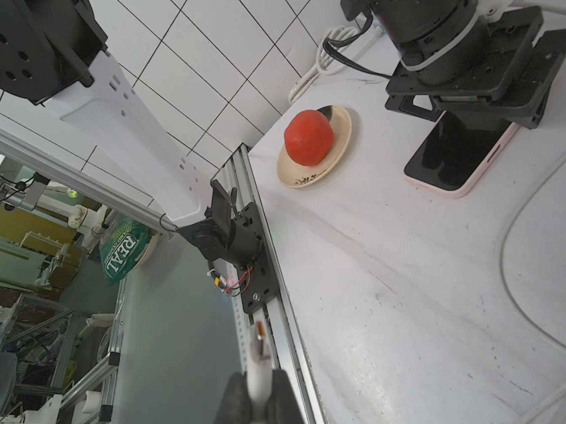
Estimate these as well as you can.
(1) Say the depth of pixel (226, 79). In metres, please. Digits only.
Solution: 0.608
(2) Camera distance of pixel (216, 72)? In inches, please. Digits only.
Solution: 23.4
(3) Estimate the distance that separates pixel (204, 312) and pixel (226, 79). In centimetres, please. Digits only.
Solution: 45.1
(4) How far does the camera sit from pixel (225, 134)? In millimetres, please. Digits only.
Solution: 679
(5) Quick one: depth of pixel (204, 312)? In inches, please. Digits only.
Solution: 20.3
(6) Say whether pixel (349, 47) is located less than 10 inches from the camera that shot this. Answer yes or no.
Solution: No
